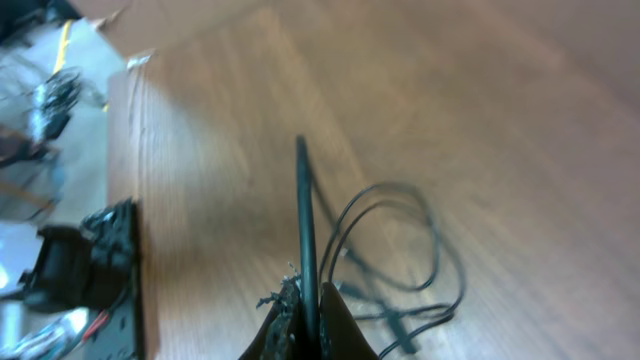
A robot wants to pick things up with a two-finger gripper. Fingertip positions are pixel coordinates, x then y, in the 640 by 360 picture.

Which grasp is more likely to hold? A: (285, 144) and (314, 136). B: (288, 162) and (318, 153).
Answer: B

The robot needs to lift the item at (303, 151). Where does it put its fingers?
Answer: [[292, 161], [314, 160]]

